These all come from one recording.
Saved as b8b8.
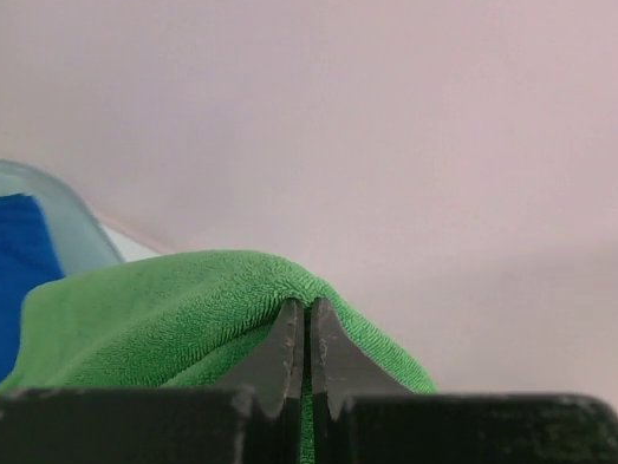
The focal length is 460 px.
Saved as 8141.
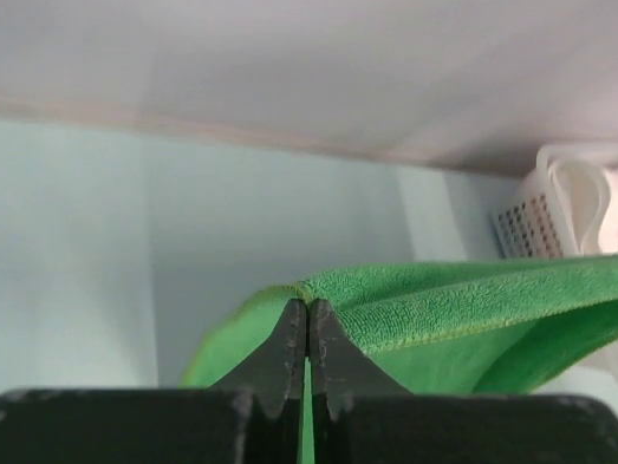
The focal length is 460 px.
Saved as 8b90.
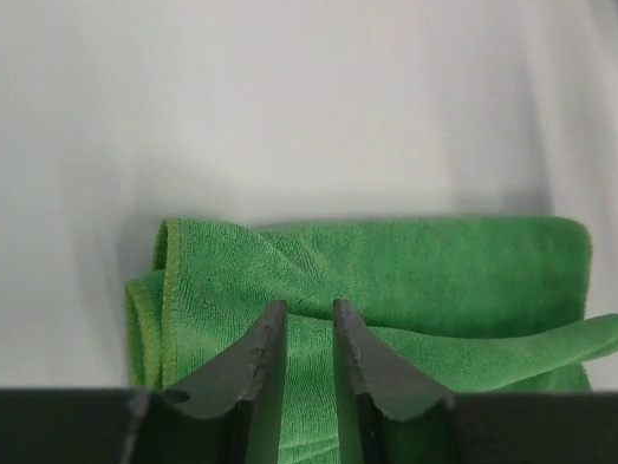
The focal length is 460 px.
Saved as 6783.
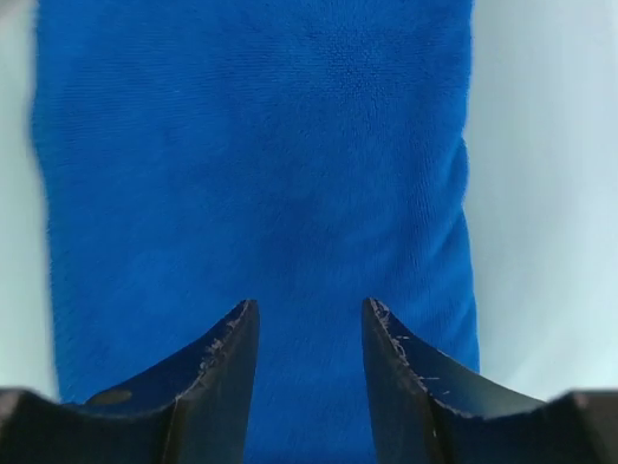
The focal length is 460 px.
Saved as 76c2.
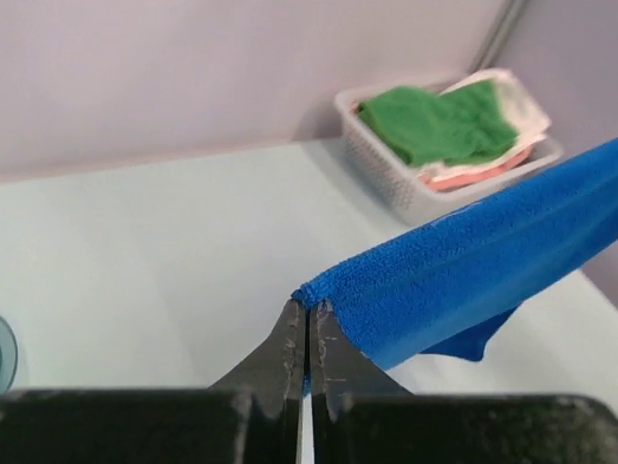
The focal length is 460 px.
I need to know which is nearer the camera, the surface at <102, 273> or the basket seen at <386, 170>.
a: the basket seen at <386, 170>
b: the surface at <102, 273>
b
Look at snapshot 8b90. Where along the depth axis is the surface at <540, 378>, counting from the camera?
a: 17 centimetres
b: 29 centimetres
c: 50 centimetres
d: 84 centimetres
b
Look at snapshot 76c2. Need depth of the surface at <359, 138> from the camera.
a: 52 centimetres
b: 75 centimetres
b
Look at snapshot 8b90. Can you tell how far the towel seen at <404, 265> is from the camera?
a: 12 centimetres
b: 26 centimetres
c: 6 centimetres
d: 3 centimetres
b
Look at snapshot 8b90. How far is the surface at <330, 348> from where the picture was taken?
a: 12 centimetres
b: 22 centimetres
b
